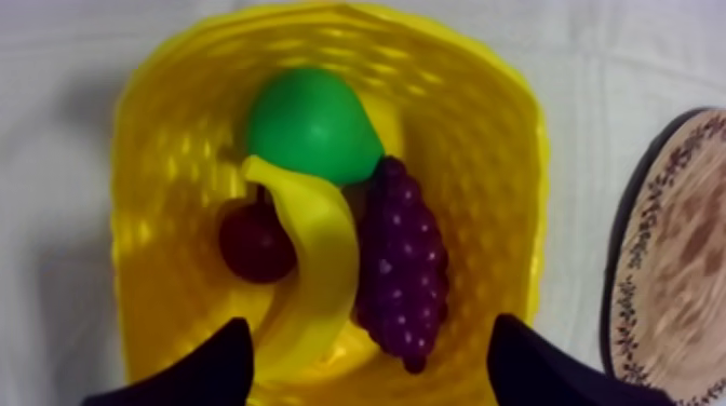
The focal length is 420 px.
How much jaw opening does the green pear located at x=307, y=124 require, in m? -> 0.077 meters
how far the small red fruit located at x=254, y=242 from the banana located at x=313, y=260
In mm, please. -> 37 millimeters
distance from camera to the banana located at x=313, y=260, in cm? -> 22.8 centimeters
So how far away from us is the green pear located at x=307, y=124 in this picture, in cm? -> 21.1 centimeters
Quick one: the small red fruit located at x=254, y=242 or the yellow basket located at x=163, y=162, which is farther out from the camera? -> the small red fruit
